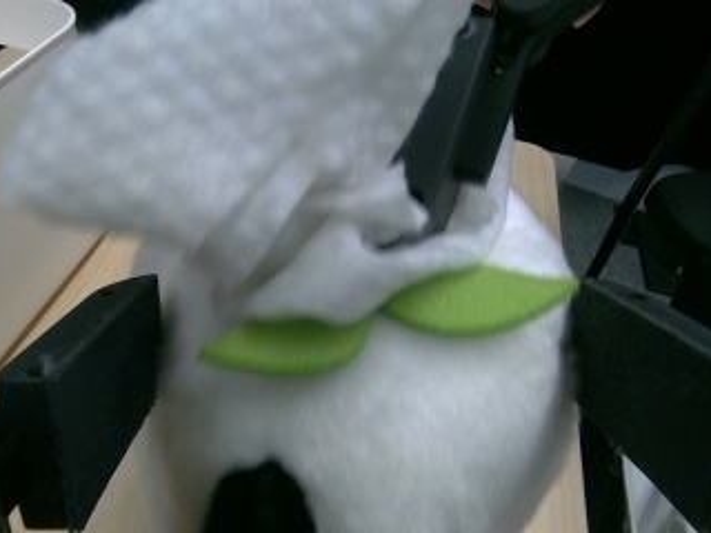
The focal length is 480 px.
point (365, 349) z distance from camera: 75 millimeters
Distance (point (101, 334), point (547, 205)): 432 millimeters
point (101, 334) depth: 68 millimeters
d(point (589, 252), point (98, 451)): 1473 millimeters
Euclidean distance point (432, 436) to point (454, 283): 26 millimeters
